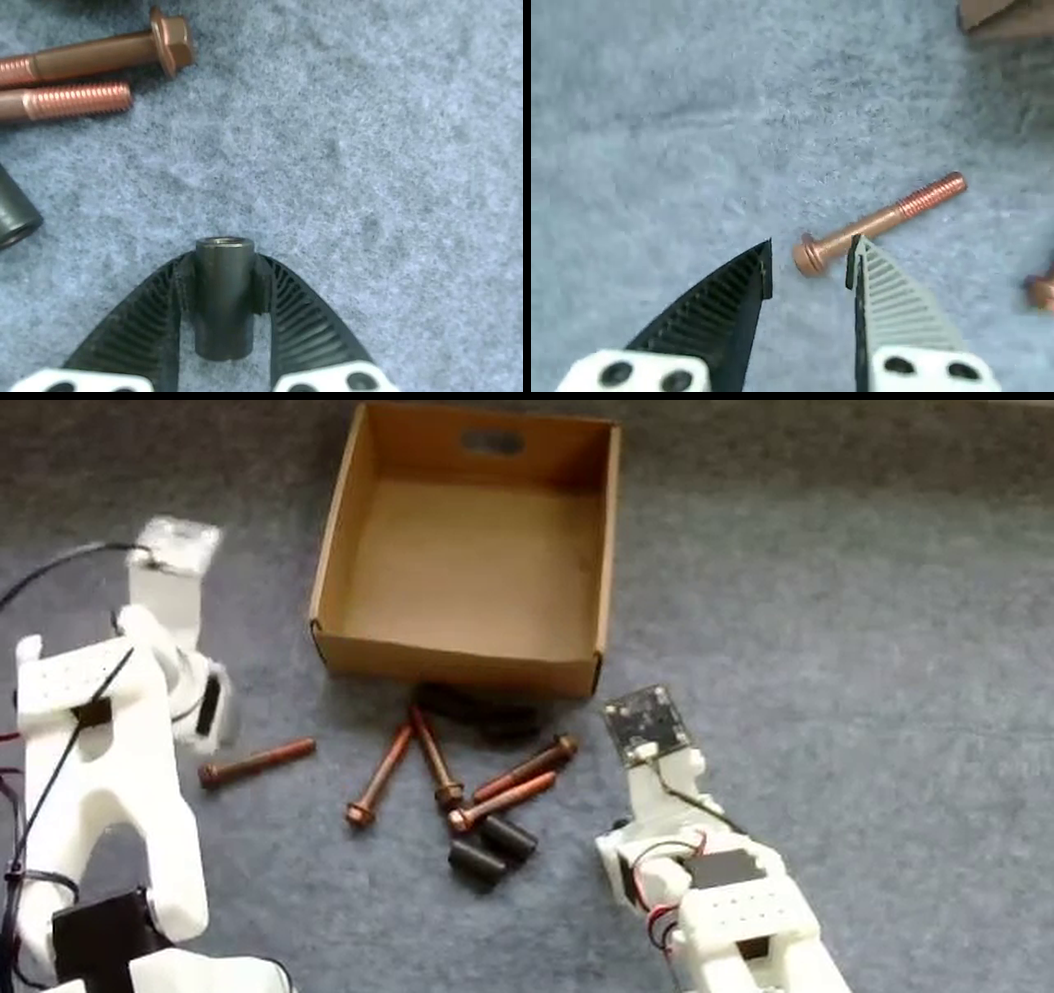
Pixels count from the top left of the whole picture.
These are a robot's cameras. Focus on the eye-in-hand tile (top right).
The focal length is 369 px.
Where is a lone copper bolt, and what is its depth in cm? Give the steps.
Position in the image: (879, 220)
Opposite edges: (796, 263), (955, 171)
Apparent size = √((955 − 796)² + (263 − 171)²) = 184 px
Physical size ≈ 7.2 cm
Distance from the camera = focal length × physical size ÷ apparent size = 369 × 7.2 ÷ 184 = 14.4 cm
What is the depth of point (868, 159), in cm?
14.4
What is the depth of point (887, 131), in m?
0.141
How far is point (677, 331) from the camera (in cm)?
8.5
